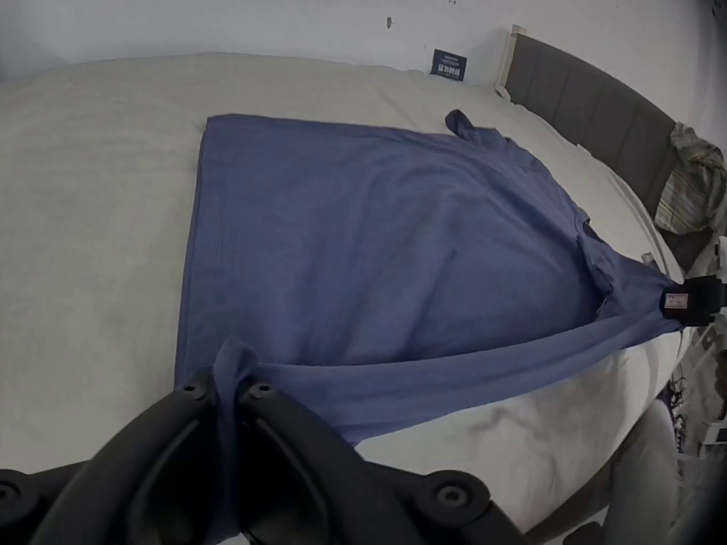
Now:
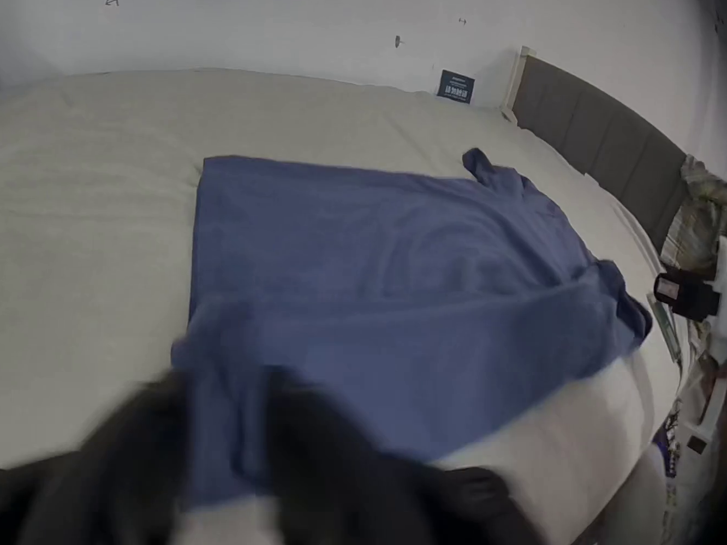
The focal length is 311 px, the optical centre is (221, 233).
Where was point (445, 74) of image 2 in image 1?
[437, 53]
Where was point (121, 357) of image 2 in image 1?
[134, 273]
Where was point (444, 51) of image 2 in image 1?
[434, 31]
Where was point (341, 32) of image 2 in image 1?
[334, 15]
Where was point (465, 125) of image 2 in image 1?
[455, 97]
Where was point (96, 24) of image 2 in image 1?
[98, 15]
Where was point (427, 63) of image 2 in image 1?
[419, 43]
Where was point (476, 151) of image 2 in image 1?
[457, 112]
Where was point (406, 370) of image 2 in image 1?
[394, 276]
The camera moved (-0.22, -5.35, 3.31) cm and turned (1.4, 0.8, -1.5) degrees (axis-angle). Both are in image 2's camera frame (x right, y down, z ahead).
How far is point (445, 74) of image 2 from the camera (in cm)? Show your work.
Same point in image 1: (437, 53)
Lens distortion: too large to triangulate
Depth ~ 87.7 cm
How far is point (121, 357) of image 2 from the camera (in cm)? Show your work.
Same point in image 1: (134, 273)
Lens distortion: too large to triangulate
Depth ~ 20.4 cm
